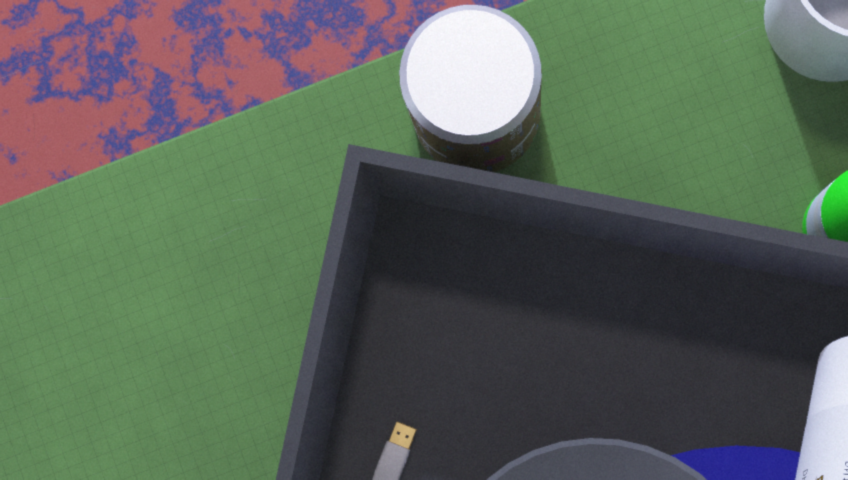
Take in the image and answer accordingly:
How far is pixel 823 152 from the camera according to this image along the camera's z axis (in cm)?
96.9

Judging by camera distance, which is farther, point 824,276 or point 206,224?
point 206,224

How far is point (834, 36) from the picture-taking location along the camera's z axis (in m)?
0.88

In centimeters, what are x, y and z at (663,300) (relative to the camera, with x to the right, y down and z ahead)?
(13.6, 3.4, 96.1)

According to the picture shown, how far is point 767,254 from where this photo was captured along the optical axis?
88.8 centimetres

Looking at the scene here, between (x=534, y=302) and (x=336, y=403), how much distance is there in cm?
12.7

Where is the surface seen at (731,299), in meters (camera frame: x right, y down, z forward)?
(0.175, 0.034, 0.959)

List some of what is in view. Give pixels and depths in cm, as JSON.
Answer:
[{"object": "plug", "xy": [395, 453], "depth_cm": 95.2}]

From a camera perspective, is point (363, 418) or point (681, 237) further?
point (363, 418)

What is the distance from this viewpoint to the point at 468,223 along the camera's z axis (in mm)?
974

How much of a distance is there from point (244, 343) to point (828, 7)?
0.39 metres

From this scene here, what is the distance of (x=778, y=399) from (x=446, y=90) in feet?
0.86

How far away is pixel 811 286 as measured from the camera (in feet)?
3.14

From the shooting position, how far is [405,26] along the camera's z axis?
1.89 metres

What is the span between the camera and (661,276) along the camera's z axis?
963 mm

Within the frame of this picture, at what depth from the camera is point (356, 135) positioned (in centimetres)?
98.8

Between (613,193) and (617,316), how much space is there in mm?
72
